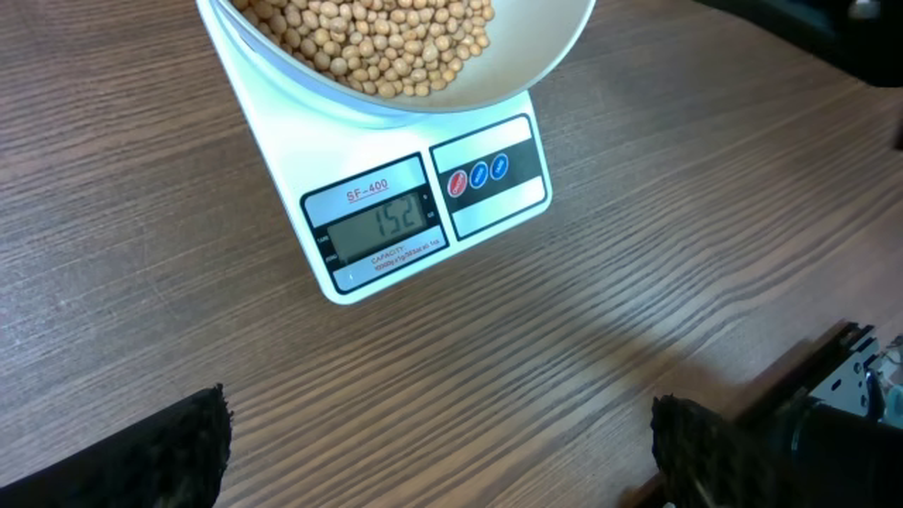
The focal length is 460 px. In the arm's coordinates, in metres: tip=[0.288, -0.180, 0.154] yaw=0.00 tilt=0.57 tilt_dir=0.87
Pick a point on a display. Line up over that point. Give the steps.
Display: at (368, 232)
Where the gripper would land: (332, 307)
Gap right in the picture ≈ 0.016 m
Gap up in the picture ≈ 0.041 m
Picture right, in the arm's axes = (cos(yaw), sin(yaw)) = (cos(0.00), sin(0.00)) = (1.000, 0.000)
Picture up, in the arm's axes = (-sin(yaw), cos(yaw)) = (0.000, 1.000)
Move = gap right × picture right + gap up × picture up = 0.016 × (1.000, 0.000) + 0.041 × (0.000, 1.000) = (0.016, 0.041) m
Goal = tip + move = (0.288, -0.180) + (0.016, 0.041) = (0.304, -0.139) m
Distance to move = √(0.016² + 0.041²) = 0.044 m
Lined up before moving (within 0.02 m)? 0.044 ≥ 0.02, so no
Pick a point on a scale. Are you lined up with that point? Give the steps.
Scale: at (405, 185)
Where the gripper would land: (332, 307)
Gap right in the picture ≈ 0.035 m
Gap up in the picture ≈ 0.066 m
Picture right, in the arm's axes = (cos(yaw), sin(yaw)) = (cos(0.00), sin(0.00)) = (1.000, 0.000)
Picture up, in the arm's axes = (-sin(yaw), cos(yaw)) = (0.000, 1.000)
Move = gap right × picture right + gap up × picture up = 0.035 × (1.000, 0.000) + 0.066 × (0.000, 1.000) = (0.035, 0.066) m
Goal = tip + move = (0.288, -0.180) + (0.035, 0.066) = (0.323, -0.114) m
Distance to move = √(0.035² + 0.066²) = 0.075 m
Lined up (within 0.02 m)? 0.075 ≥ 0.02, so no
